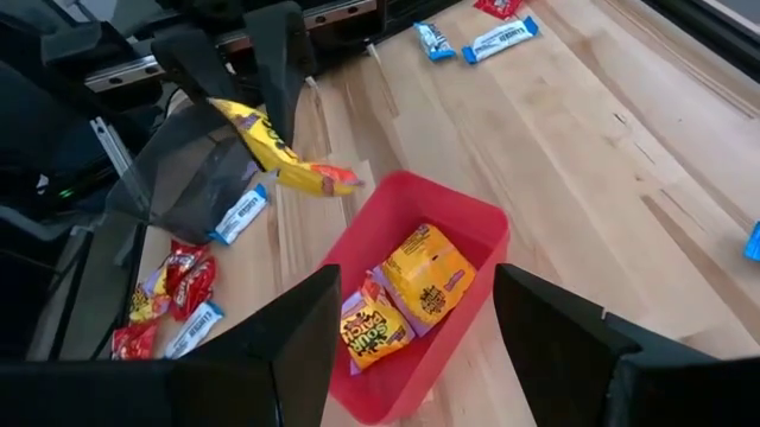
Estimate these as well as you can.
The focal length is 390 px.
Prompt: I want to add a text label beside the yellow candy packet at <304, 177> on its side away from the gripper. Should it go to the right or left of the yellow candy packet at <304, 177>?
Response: left

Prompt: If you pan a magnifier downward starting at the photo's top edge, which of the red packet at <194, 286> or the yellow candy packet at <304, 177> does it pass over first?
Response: the yellow candy packet

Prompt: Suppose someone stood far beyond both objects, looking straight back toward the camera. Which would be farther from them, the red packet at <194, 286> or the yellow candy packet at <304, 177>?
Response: the yellow candy packet

